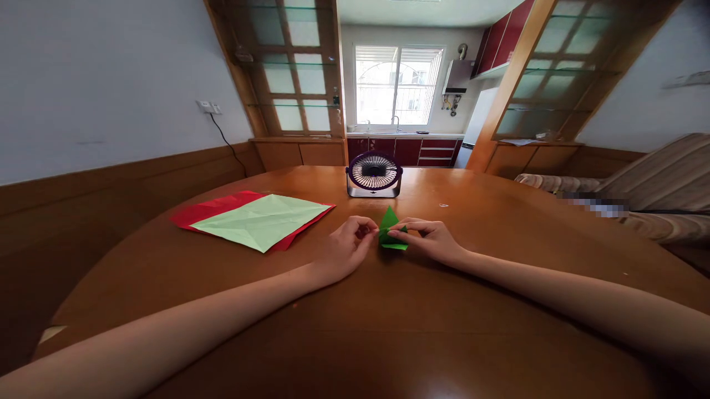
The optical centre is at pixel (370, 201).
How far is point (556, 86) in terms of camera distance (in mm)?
1548

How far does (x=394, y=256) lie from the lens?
0.31 m

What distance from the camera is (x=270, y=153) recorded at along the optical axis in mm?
1665

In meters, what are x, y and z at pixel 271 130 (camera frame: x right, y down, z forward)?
(-1.032, -0.977, 1.837)

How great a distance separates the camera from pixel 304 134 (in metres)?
1.89

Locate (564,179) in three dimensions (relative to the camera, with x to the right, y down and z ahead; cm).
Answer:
(158.3, -23.1, 145.1)

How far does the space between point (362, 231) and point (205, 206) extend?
43.9 centimetres

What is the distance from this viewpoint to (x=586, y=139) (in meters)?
1.77

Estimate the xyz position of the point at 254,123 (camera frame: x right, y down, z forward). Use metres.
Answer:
(-1.097, -0.962, 1.656)

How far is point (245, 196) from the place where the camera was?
519 mm

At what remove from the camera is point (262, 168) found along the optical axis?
1.74m

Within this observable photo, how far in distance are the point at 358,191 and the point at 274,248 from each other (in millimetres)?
320

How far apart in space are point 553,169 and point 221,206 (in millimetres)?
2707

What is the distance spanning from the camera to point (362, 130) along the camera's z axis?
3.17m

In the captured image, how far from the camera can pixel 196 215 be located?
0.42 meters

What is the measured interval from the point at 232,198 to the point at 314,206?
9.70 inches
